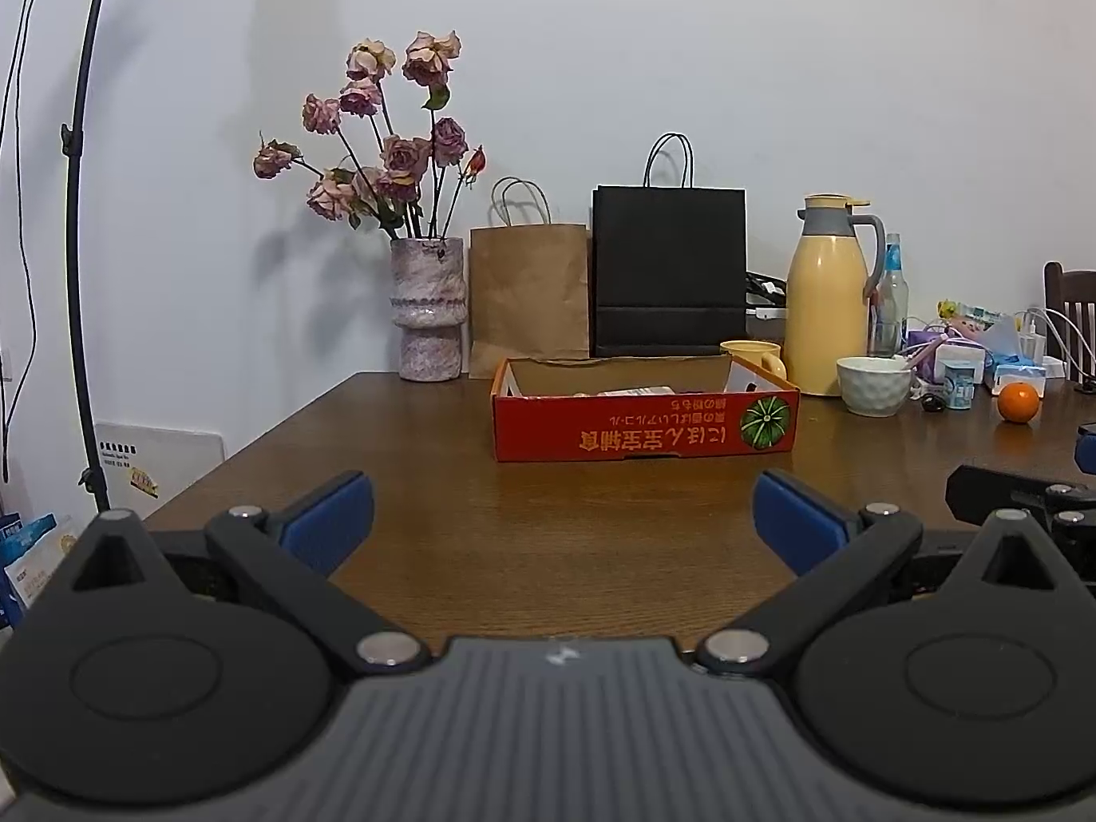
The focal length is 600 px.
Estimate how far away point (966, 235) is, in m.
1.064
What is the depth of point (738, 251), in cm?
95.6
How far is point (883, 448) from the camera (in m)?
0.609
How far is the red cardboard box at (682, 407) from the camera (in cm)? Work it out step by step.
Actual size: about 32.3 cm
Edges: (493, 411), (798, 405)
Size in the image = sqrt((798 - 493)^2 + (411 - 405)^2) = 305 px
Distance = focal length * actual size / size in the image = 600 * 32.3 / 305 = 63.5 cm
